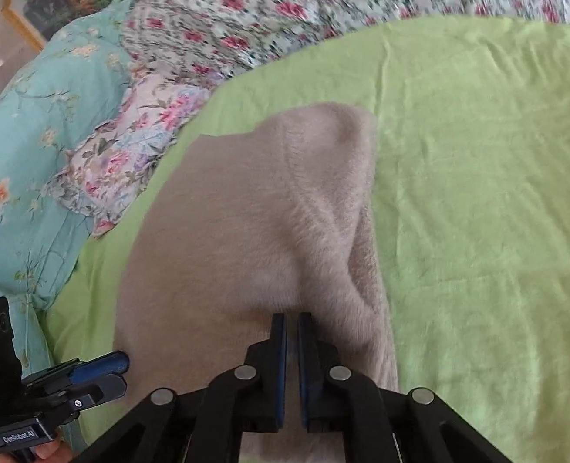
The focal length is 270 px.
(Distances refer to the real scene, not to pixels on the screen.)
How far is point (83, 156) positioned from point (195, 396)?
0.633m

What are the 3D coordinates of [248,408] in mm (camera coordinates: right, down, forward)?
(-10, 48, 62)

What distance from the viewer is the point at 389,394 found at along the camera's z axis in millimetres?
65

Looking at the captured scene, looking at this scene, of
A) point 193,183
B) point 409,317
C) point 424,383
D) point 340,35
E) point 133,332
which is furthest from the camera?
point 340,35

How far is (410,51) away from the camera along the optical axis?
0.877 ft

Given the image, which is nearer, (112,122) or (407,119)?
(407,119)

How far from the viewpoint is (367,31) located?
339 mm

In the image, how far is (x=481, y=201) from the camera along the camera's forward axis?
0.147m

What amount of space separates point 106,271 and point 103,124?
0.367 meters

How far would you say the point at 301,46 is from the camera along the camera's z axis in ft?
1.423

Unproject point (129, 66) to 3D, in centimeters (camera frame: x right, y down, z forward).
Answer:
(-40.2, -43.7, 51.3)

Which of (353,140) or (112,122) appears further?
(112,122)

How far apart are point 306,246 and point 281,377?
61 millimetres

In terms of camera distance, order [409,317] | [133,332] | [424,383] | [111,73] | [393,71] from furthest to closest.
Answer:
1. [111,73]
2. [393,71]
3. [133,332]
4. [409,317]
5. [424,383]

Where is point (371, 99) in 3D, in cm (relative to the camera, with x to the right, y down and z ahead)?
(9.5, -14.9, 26.2)

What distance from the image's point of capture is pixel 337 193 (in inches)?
5.56

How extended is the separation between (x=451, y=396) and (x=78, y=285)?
594 mm

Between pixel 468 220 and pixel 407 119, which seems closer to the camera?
pixel 468 220

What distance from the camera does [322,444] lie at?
0.259ft

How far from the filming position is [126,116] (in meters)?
0.507

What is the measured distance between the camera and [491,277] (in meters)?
0.118

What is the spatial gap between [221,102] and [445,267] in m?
0.487

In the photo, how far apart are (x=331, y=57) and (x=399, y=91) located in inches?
6.44
